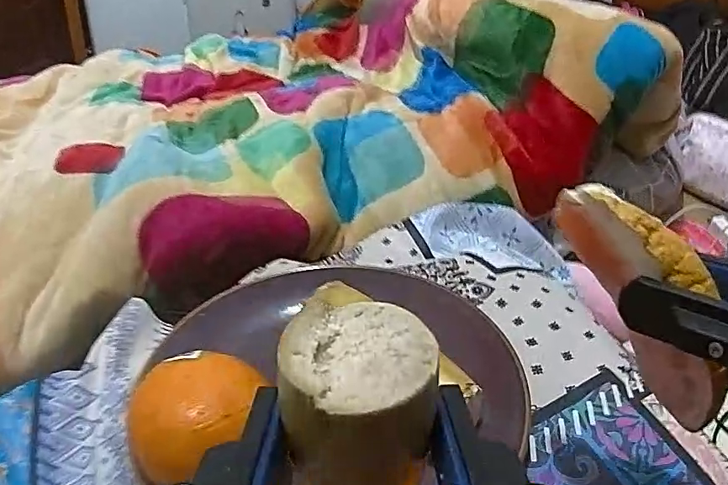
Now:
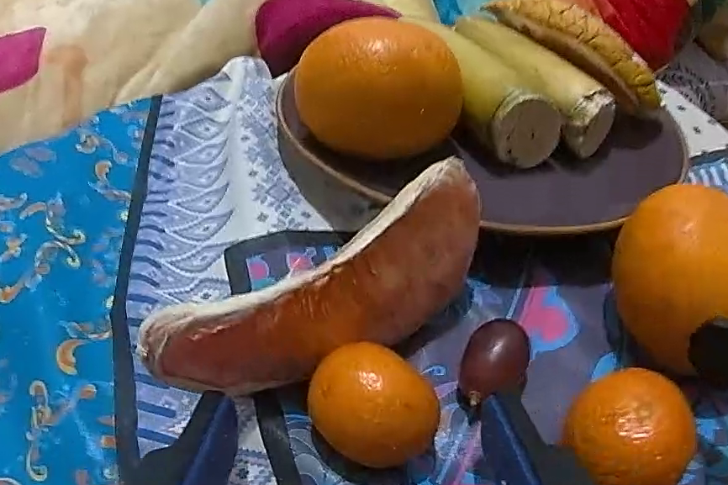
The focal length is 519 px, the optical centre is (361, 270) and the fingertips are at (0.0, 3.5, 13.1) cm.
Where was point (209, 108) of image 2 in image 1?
[79, 407]
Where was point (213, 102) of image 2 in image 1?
[82, 399]
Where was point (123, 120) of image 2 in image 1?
[13, 412]
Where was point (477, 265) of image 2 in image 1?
out of view
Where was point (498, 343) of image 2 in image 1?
out of view
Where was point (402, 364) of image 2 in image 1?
out of view
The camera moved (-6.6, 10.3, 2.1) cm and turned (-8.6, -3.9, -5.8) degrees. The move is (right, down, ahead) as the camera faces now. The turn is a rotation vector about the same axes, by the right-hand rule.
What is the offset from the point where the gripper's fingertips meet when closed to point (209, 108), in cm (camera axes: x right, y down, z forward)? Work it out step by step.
Same point in image 1: (79, 407)
Lens distortion: too large to triangulate
Depth by eye ~ 24.2 cm
Right of the camera ~ -7.6 cm
Down from the camera ~ -8.0 cm
Offset = (right, down, depth) - fingertips = (-7.6, -8.0, 24.2) - (0.0, 3.5, 13.1) = (-7.6, -11.5, 11.1) cm
Would closing now pinch that exact spot? no
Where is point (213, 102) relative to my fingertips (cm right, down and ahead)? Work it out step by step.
Same point in image 1: (82, 399)
Lens distortion: too large to triangulate
Depth by eye ~ 24.5 cm
Right of the camera ~ -7.5 cm
Down from the camera ~ -8.5 cm
Offset = (right, down, depth) - fingertips = (-7.5, -8.5, 24.5) - (0.0, 3.5, 13.1) = (-7.5, -12.0, 11.4) cm
Would closing now pinch that exact spot? no
